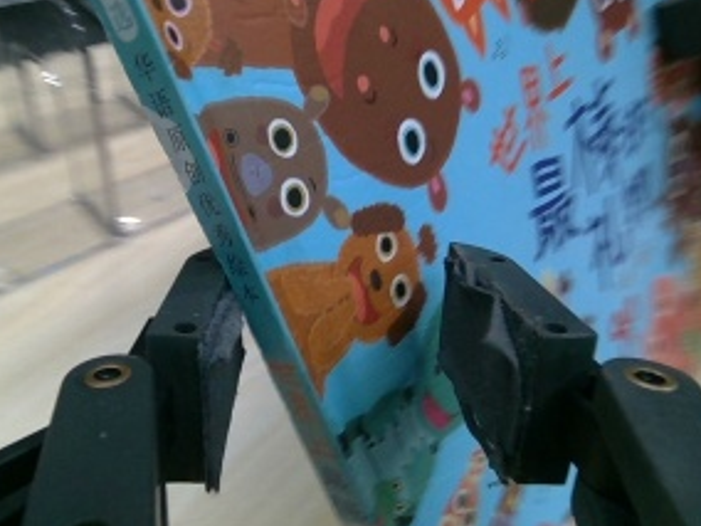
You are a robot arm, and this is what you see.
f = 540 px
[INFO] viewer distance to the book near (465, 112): 11.9 centimetres
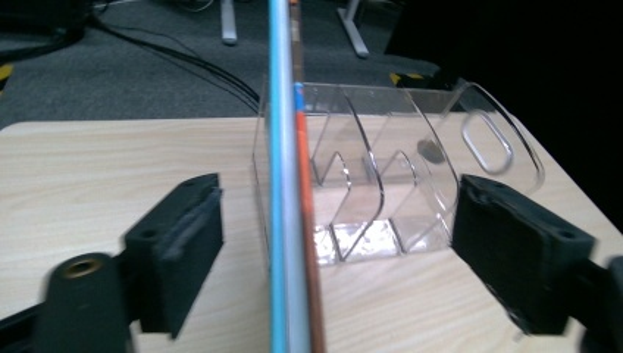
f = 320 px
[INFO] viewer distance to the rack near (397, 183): 42.5 centimetres
